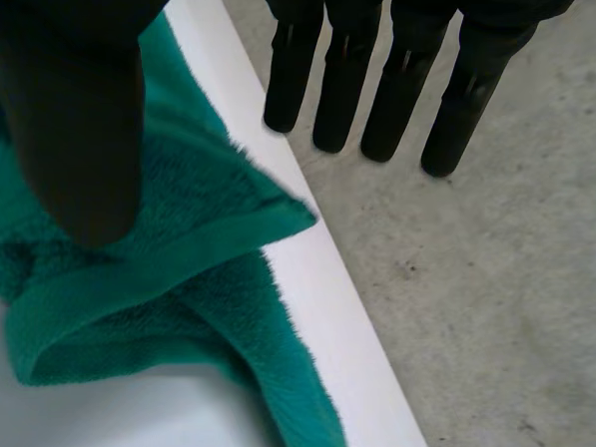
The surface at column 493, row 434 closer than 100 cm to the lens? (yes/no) Yes
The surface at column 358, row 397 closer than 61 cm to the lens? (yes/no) Yes
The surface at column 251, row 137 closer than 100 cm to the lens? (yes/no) Yes
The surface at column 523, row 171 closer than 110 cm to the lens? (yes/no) Yes
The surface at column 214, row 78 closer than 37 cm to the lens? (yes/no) No
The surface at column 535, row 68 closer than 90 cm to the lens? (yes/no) Yes
